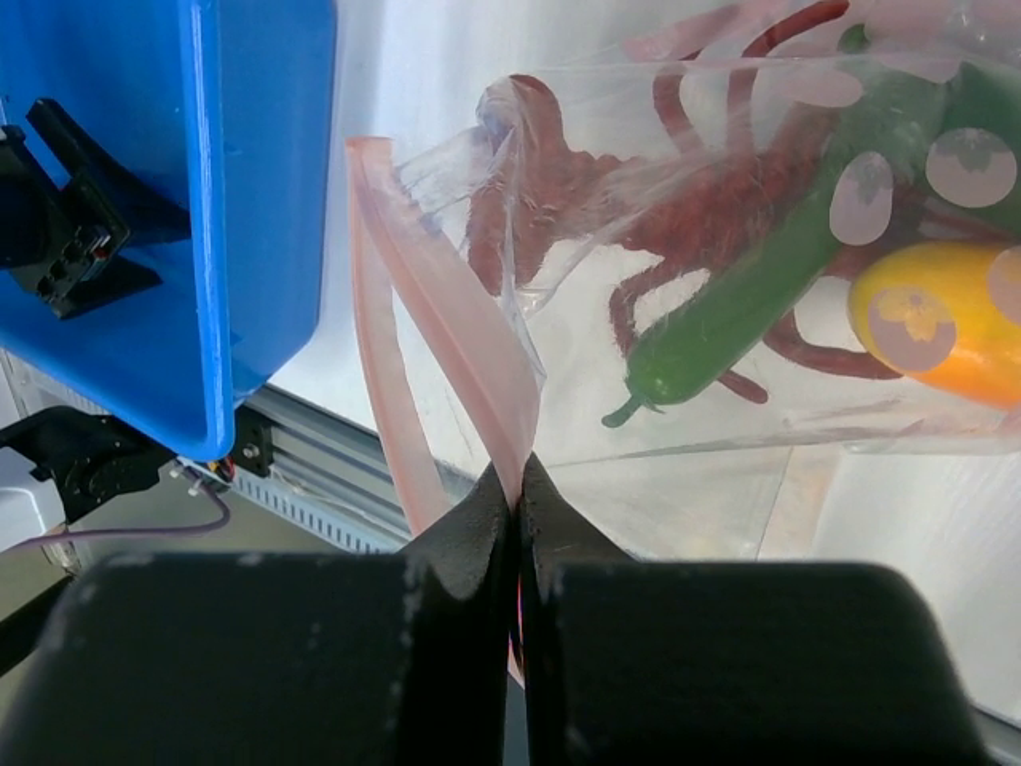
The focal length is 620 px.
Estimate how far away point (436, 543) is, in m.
0.09
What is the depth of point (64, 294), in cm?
40.5
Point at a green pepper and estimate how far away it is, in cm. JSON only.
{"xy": [681, 355], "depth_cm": 31.5}
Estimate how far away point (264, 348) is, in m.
0.38
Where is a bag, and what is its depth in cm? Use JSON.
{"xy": [739, 259], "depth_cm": 29.2}
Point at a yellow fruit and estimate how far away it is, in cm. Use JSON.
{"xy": [937, 307], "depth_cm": 24.8}
